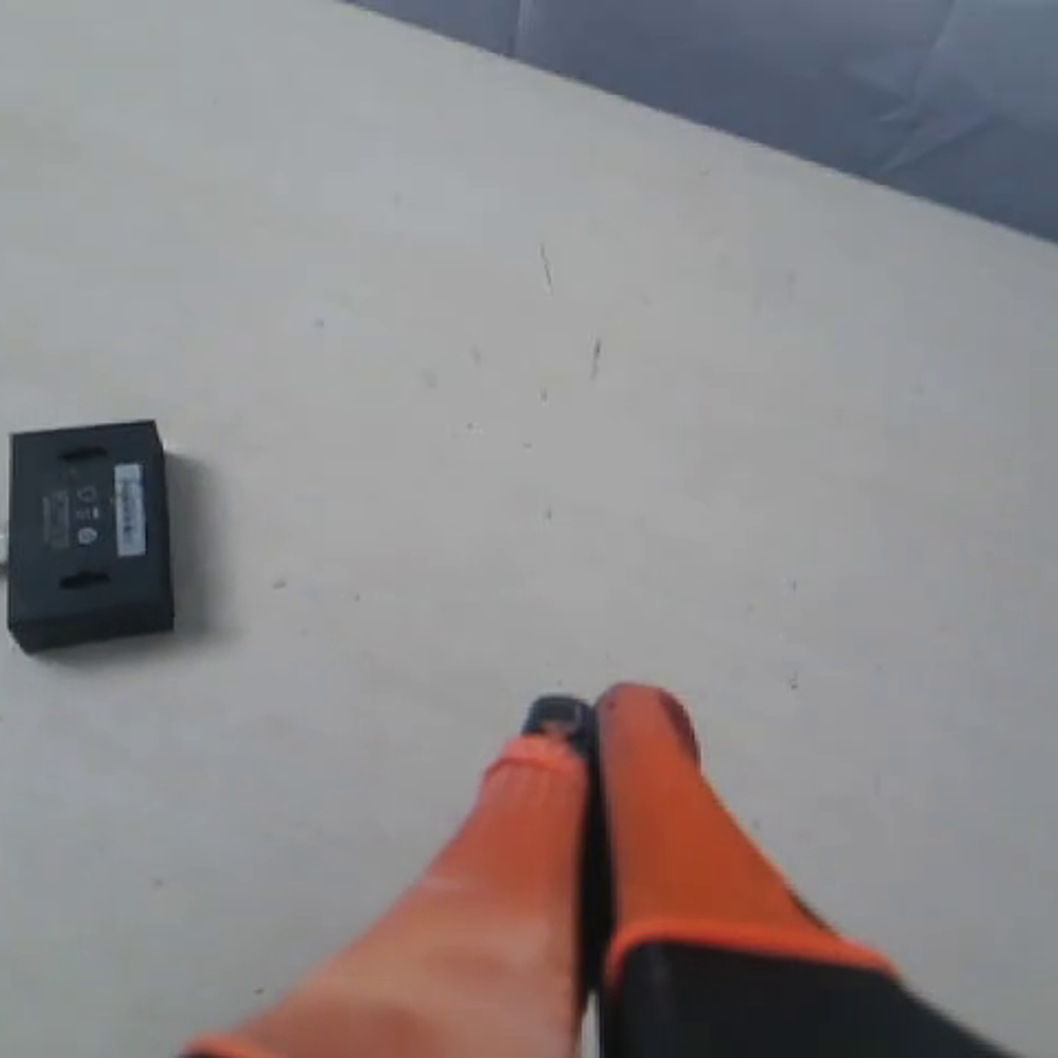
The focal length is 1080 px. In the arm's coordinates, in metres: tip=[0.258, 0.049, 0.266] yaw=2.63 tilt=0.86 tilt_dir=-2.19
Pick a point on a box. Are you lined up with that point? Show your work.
Box: at (91, 532)
Where the gripper would land, going straight down: (468, 984)
Offset right in the image: about -0.152 m
Offset up in the image: about 0.150 m
Image right, in the arm's axes = (cos(yaw), sin(yaw)) = (cos(2.63), sin(2.63)) = (-0.872, 0.490)
Image up, in the arm's axes = (-sin(yaw), cos(yaw)) = (-0.490, -0.872)
Move = offset right * image right + offset up * image up = -0.152 * (-0.872, 0.490) + 0.150 * (-0.490, -0.872) = (0.059, -0.205) m
Target = tip + move = (0.258, 0.049) + (0.059, -0.205) = (0.317, -0.156) m
Length of the move = sqrt(0.059^2 + (-0.205)^2) = 0.213 m
Lined up (within 0.02 m)? 0.213 >= 0.02, so no
